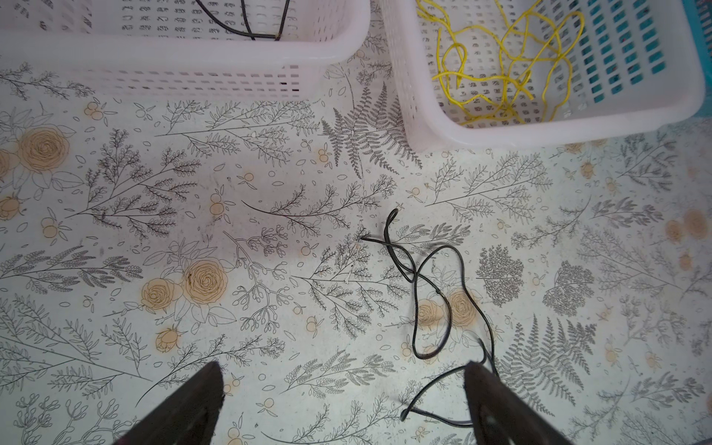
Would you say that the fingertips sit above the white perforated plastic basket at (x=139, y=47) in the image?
no
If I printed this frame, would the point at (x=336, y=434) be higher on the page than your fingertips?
no
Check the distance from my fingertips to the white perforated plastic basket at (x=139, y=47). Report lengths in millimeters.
202 millimetres
